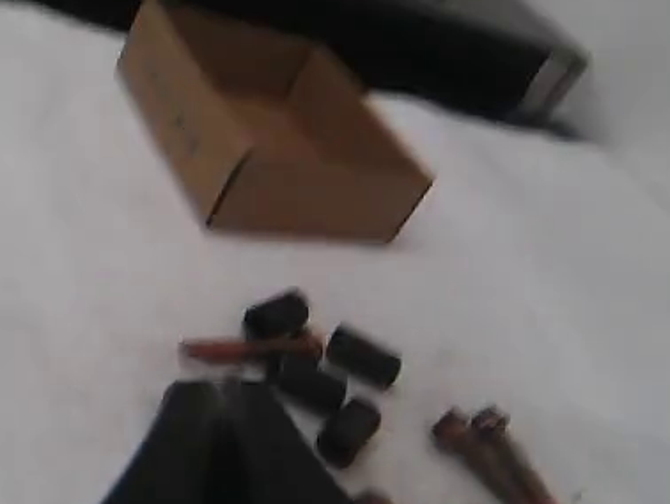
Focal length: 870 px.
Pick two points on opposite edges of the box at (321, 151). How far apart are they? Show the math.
Physical span ~ 18.1 cm
Edges: (133, 96), (429, 183)
Apparent span = sqrt((429 - 133)**2 + (183 - 96)**2) = 309 px
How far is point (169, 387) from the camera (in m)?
0.340
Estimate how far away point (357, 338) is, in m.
0.415
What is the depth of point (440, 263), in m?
0.549
